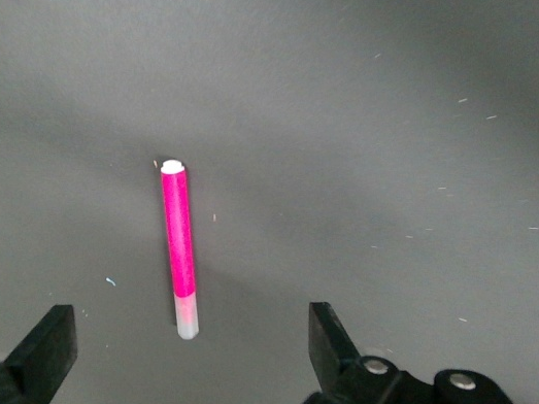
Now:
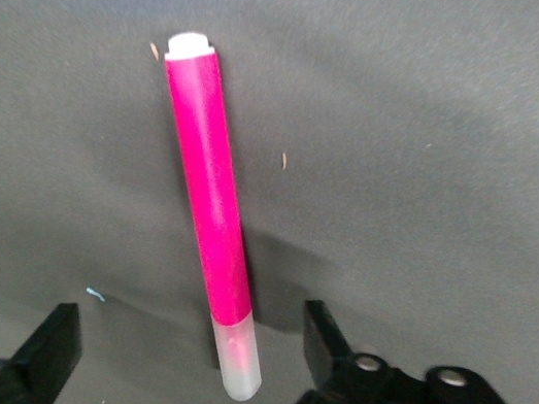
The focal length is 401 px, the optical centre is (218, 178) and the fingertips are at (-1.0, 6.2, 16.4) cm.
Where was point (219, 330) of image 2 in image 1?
[177, 300]
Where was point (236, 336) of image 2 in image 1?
[186, 303]
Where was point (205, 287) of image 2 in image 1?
[172, 278]
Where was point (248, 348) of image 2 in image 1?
[192, 310]
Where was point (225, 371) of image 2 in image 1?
[179, 324]
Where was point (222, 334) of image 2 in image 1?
[179, 303]
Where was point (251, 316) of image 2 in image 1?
[195, 291]
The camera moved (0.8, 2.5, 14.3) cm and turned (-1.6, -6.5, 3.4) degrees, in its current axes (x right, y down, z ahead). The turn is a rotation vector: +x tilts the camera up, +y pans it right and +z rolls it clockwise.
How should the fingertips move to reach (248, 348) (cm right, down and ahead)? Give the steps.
Match in image 1: (192, 310)
Lens distortion: small
Corrected for the turn = (192, 310) rotated by (1.6, 6.5, -3.4) degrees = (245, 298)
Parallax in y = 298 - 348 = -50 px
Pixels from centre = 298 - 178 = 120 px
Depth = (focal length * move down - pixels from centre * move ahead) / parallax = (401 * 2.5 - 120 * 14.3) / (-50) = (1002.5 - 1716) / (-50) = -713.5 / (-50) = 14.3 cm
Right of the camera = (x - centre x) * depth / focal length = (248 - 218) * 14.3 / 401 = 1.1 cm
Down from the camera = (y - centre y) * depth / focal length = (348 - 178) * 14.3 / 401 = 6.1 cm
From the fingertips = (right, down, depth) - fingertips = (1.1, 6.1, 14.3) - (-1.0, 6.2, 16.4) = (2.1, -0.1, -2.1) cm
Is that point where the fingertips would close? maybe
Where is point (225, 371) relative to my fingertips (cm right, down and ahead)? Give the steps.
Match in image 1: (179, 324)
Lens distortion: small
Corrected for the turn = (179, 324) rotated by (1.6, 6.5, -3.4) degrees = (233, 312)
Parallax in y = 312 - 371 = -59 px
Pixels from centre = 312 - 178 = 134 px
Depth = (focal length * move down - pixels from centre * move ahead) / parallax = (401 * 2.5 - 134 * 14.3) / (-59) = (1002.5 - 1916.2) / (-59) = -913.7 / (-59) = 15.5 cm
Right of the camera = (x - centre x) * depth / focal length = (225 - 218) * 15.5 / 401 = 0.3 cm
Down from the camera = (y - centre y) * depth / focal length = (371 - 178) * 15.5 / 401 = 7.5 cm
From the fingertips = (right, down, depth) - fingertips = (0.3, 7.5, 15.5) - (-1.0, 6.2, 16.4) = (1.3, 1.3, -0.9) cm
Is that point where the fingertips would close? maybe
